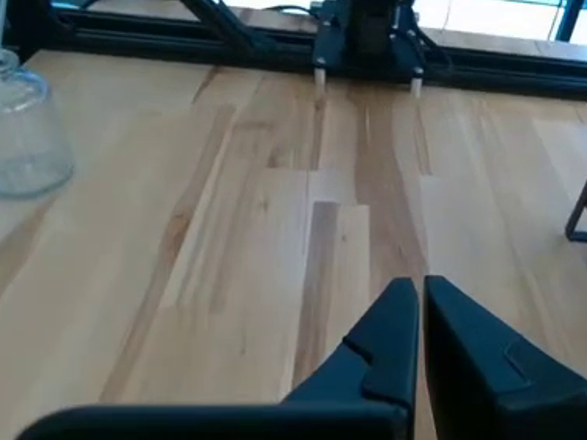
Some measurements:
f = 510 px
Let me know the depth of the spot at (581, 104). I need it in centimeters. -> 54.3 cm
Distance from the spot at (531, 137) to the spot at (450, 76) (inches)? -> 4.9 in
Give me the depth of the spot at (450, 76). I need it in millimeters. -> 558 mm
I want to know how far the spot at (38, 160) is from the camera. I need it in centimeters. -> 39.7 cm
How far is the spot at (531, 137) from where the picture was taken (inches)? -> 19.1 in
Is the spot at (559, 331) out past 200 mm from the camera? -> yes
